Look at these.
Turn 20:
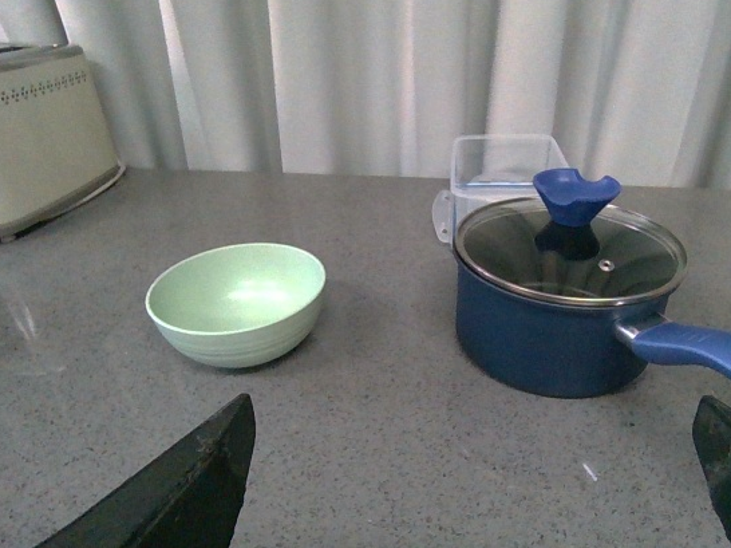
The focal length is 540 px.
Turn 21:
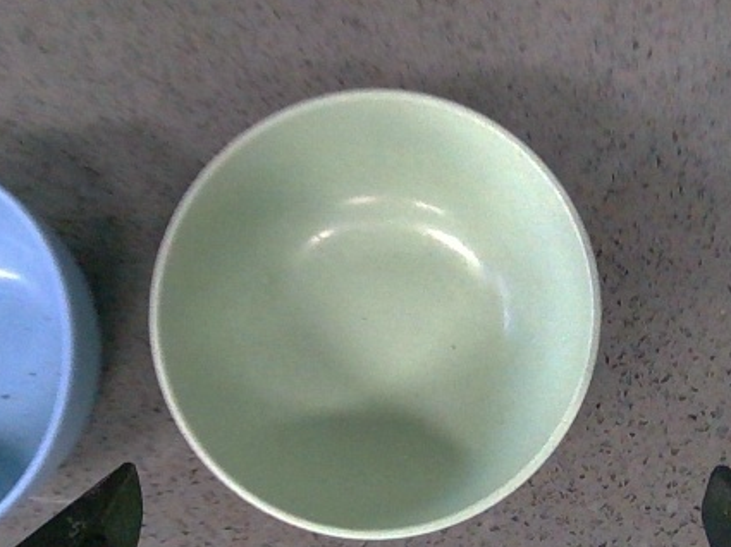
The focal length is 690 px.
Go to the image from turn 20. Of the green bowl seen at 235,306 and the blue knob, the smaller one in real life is the blue knob.
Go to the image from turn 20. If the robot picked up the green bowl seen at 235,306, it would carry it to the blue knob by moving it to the right in the frame.
